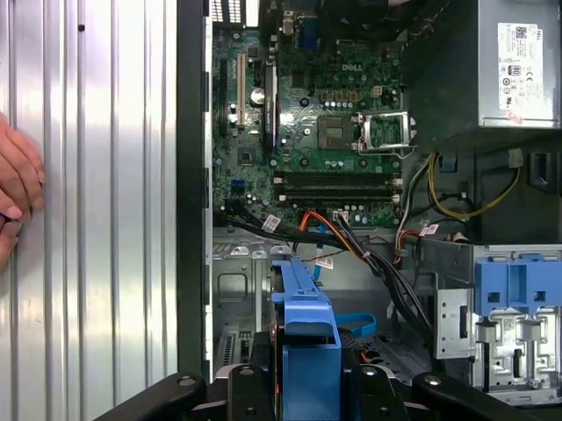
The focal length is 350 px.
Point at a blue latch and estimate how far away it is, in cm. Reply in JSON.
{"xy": [525, 284], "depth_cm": 29.7}
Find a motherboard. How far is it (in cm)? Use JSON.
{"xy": [293, 153], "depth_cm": 43.5}
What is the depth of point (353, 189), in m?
0.434
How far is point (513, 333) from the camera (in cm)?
30.6
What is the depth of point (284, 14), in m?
0.397
